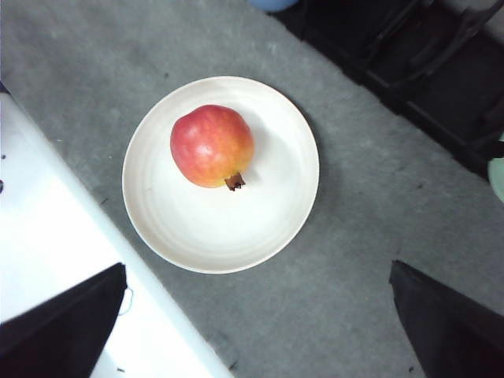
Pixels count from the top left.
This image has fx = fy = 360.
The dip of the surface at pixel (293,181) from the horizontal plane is 19 deg.
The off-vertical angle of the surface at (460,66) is 87 deg.
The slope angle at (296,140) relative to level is 35 deg.
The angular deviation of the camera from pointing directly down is 15 deg.
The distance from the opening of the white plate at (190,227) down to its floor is 2.1 centimetres.
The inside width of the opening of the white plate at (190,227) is 19.2 centimetres.
